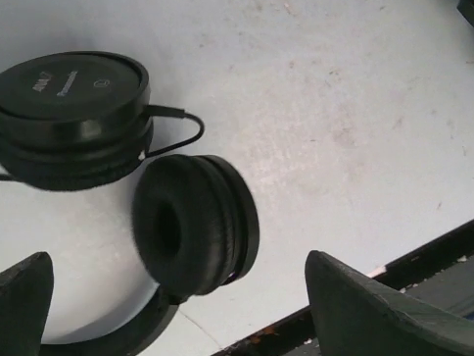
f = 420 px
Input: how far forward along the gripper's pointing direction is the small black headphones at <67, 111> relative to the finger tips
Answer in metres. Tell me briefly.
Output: Approximately 0.045 m.
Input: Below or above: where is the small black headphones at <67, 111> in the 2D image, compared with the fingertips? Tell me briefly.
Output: In the 2D image, the small black headphones at <67, 111> is above the fingertips.
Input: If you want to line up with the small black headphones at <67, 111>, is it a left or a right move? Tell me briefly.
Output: Left!
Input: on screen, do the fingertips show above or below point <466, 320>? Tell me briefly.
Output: The fingertips appear above point <466, 320> in the camera image.
